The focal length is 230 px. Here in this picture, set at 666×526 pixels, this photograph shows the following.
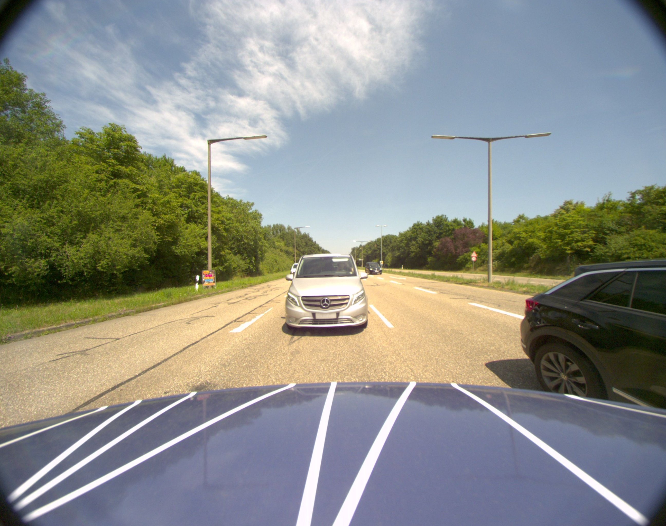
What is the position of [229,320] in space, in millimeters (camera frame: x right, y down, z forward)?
(-3223, 1687, 7157)

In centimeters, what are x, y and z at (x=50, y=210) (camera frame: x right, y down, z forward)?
(-1089, -209, 896)

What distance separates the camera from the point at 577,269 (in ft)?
77.1

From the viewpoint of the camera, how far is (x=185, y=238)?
15.4 meters

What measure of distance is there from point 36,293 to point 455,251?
51.3 meters

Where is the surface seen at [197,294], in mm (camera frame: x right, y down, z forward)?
(-7080, 1486, 12155)

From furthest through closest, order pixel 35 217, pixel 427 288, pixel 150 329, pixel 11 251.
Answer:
pixel 427 288, pixel 35 217, pixel 11 251, pixel 150 329

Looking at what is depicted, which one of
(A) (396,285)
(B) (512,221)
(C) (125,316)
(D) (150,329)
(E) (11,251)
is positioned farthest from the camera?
(B) (512,221)

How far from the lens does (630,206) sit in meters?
23.2

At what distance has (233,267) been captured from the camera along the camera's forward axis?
27.1 m

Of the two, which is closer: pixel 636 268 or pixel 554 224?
pixel 636 268

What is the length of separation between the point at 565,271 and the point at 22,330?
3678 centimetres

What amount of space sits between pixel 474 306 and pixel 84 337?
11625mm

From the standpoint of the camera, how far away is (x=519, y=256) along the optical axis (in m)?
31.3

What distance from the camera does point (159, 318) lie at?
25.4 ft

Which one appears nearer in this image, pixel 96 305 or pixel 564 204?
pixel 96 305

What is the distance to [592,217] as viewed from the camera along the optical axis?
24.0 metres

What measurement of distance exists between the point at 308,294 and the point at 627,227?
32.8 m

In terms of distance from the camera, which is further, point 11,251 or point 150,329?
point 11,251

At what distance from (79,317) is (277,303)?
20.0ft

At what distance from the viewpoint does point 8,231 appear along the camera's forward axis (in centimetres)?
768

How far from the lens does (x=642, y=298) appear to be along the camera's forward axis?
1861 millimetres

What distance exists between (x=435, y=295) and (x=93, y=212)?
15808mm
